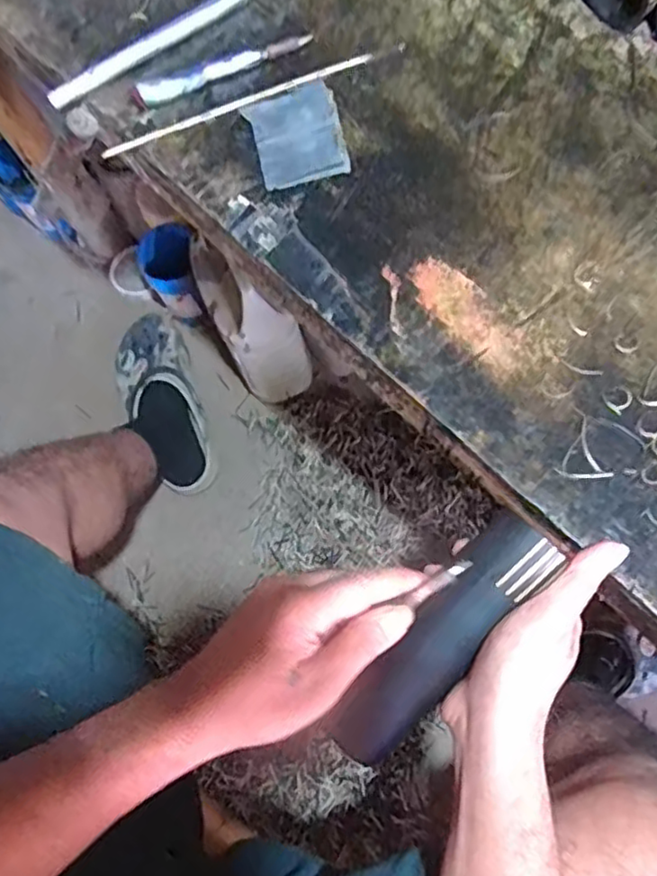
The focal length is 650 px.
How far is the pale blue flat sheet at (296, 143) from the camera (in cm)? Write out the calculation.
Edge pixels: (283, 93), (312, 181)
Physical span across the view ≈ 6.5 cm
Apparent span = √((312 - 283)² + (181 - 93)²) = 93 px
Distance from the camera = focal length × physical span / apparent span = 650 × 6.5 / 93 = 45.4 cm
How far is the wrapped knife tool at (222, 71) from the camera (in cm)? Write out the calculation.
Edge pixels: (131, 98), (306, 46)
Physical span across the view ≈ 13.0 cm
Apparent span = √((306 - 131)² + (98 - 46)²) = 183 px
Distance from the camera = focal length × physical span / apparent span = 650 × 13.0 / 183 = 46.2 cm
